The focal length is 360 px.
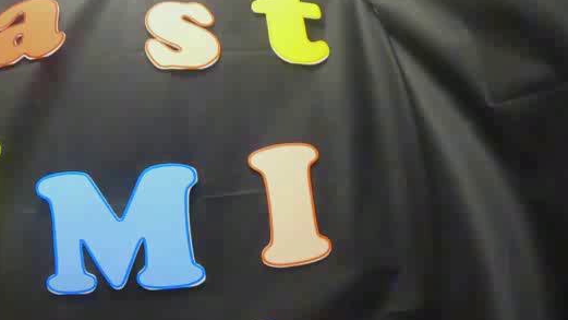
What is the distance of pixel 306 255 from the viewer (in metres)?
0.775

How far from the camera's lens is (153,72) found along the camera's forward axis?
766 mm

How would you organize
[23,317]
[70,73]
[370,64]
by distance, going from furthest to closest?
[370,64], [70,73], [23,317]

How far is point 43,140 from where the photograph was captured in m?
0.636

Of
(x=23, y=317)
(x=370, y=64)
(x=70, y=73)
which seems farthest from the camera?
(x=370, y=64)

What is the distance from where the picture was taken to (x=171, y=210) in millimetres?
703

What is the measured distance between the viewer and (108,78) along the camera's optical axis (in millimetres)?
723

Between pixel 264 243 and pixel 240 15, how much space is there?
0.676m

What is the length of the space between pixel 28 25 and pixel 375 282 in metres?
1.171

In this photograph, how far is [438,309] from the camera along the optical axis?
76.0 cm

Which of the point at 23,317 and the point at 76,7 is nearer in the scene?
the point at 23,317

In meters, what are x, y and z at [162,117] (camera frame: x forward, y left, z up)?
(0.746, 0.266, 0.111)

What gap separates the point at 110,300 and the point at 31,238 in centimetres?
23.7

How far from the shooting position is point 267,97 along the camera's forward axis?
84.4 centimetres

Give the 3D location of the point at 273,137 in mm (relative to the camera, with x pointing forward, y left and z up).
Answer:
(821, 24, 60)

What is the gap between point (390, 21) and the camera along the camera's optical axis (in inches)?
37.61

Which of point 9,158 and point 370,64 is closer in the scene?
point 9,158

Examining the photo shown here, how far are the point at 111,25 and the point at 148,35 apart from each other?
10.6 cm

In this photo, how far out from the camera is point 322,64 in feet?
3.027

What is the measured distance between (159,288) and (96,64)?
0.610 m

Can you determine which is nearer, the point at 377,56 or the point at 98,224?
the point at 98,224

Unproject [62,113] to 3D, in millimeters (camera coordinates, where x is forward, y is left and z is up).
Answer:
(666, 485, 132)

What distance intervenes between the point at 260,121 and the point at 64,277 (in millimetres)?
596
